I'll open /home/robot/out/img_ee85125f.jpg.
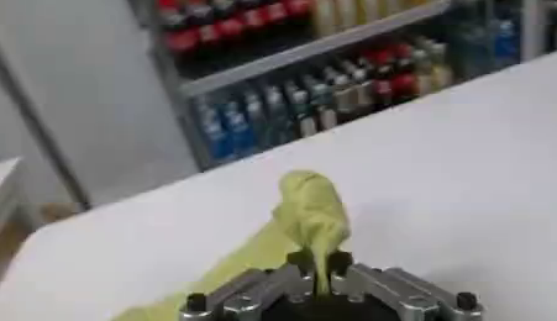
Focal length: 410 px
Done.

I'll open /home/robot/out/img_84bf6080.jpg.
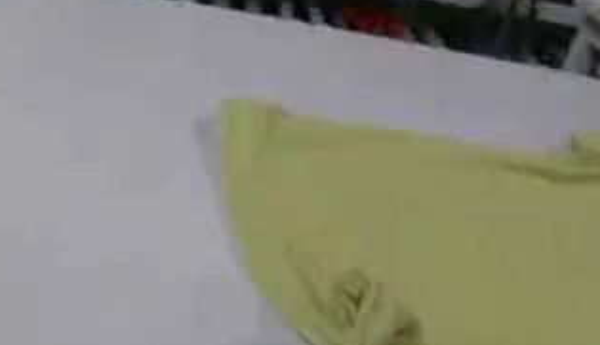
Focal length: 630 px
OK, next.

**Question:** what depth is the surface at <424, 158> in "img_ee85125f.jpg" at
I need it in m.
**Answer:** The image puts the surface at <424, 158> in "img_ee85125f.jpg" at a depth of 0.49 meters.

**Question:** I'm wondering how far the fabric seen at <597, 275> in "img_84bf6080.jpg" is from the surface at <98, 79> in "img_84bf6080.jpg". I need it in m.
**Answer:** The distance from the surface at <98, 79> in "img_84bf6080.jpg" to the fabric seen at <597, 275> in "img_84bf6080.jpg" is 0.34 meters.

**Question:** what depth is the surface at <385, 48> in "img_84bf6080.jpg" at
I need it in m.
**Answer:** Seen from the camera, the surface at <385, 48> in "img_84bf6080.jpg" lies at a depth of 0.63 meters.

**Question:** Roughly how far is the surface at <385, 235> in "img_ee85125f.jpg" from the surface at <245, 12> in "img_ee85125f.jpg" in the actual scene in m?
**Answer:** The actual distance between the surface at <385, 235> in "img_ee85125f.jpg" and the surface at <245, 12> in "img_ee85125f.jpg" is close to 0.96 meters.

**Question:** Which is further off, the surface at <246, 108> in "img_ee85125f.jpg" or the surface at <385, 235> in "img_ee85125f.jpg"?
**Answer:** Of the surface at <246, 108> in "img_ee85125f.jpg" and the surface at <385, 235> in "img_ee85125f.jpg", the one sitting further away is the surface at <246, 108> in "img_ee85125f.jpg".

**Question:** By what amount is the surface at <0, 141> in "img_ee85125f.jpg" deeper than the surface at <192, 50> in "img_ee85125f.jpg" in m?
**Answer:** Behind the surface at <192, 50> in "img_ee85125f.jpg", at a greater camera distance, sits the surface at <0, 141> in "img_ee85125f.jpg", by 0.59 meters.

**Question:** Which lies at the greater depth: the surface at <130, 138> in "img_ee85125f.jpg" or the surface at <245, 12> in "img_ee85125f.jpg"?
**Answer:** Given the surface at <130, 138> in "img_ee85125f.jpg" and the surface at <245, 12> in "img_ee85125f.jpg", the farther one from the lens is the surface at <130, 138> in "img_ee85125f.jpg".

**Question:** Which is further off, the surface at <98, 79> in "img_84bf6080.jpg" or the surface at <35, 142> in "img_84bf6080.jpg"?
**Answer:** Between the surface at <35, 142> in "img_84bf6080.jpg" and the surface at <98, 79> in "img_84bf6080.jpg", the one that lies farther from the camera is the surface at <98, 79> in "img_84bf6080.jpg".

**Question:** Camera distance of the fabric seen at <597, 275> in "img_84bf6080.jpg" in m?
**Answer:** The distance from the camera to the fabric seen at <597, 275> in "img_84bf6080.jpg" is 0.35 meters.

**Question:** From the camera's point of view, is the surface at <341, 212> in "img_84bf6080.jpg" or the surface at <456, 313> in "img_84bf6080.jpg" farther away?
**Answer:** Seen from the camera, of the surface at <456, 313> in "img_84bf6080.jpg" and the surface at <341, 212> in "img_84bf6080.jpg" the further one is the surface at <341, 212> in "img_84bf6080.jpg".

